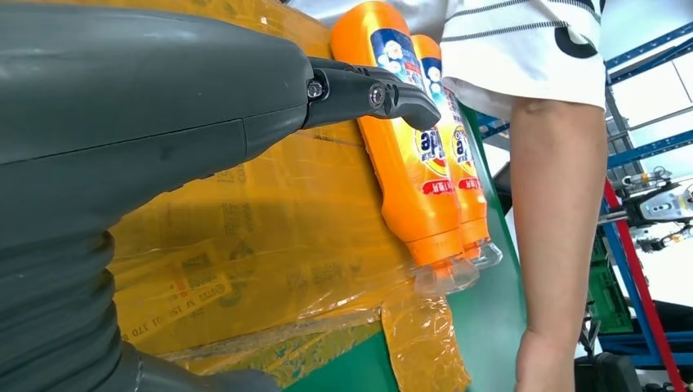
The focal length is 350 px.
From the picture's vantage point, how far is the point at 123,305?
0.170 metres
